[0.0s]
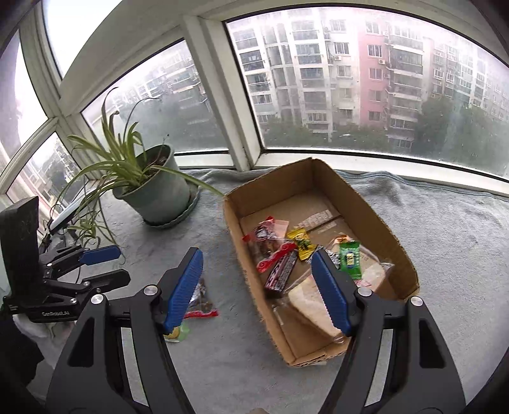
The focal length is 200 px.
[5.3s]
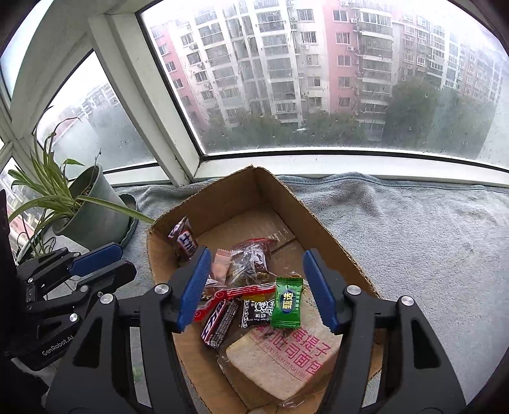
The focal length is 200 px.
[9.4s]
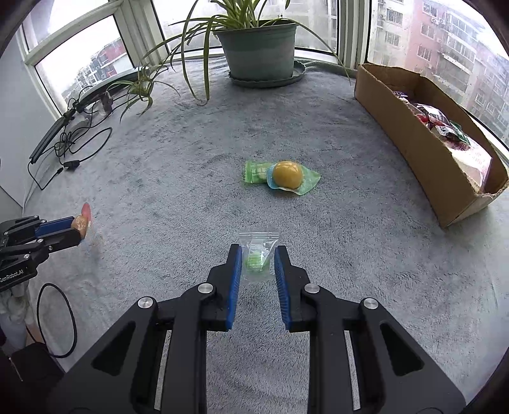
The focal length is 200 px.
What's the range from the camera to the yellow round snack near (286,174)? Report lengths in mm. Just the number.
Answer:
174
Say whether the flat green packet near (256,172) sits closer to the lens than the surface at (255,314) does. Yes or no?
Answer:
No
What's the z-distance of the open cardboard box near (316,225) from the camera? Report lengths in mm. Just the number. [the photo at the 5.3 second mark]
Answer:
183
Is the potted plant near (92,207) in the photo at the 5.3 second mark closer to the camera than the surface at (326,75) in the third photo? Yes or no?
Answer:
Yes
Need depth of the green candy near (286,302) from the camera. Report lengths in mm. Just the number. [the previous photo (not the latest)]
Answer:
151
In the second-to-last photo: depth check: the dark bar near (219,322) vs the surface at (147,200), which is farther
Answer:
surface at (147,200)
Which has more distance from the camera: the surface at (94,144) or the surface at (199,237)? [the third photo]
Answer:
surface at (94,144)
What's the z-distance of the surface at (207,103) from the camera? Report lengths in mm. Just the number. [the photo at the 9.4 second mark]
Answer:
299
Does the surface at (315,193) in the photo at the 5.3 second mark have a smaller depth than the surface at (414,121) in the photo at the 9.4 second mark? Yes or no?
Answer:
No
